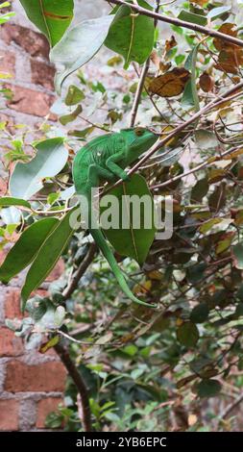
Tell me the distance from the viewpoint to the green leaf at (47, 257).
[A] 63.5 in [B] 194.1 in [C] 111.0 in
[A]
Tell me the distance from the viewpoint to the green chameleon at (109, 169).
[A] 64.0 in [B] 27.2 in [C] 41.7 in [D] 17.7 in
[A]
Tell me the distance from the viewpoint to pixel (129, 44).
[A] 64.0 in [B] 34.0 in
[A]
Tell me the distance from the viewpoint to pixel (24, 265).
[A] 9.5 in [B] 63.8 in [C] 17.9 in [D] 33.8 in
[B]
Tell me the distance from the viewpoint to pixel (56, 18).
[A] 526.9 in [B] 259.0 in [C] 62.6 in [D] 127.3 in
[C]
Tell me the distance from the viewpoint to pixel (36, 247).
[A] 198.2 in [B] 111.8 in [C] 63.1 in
[C]
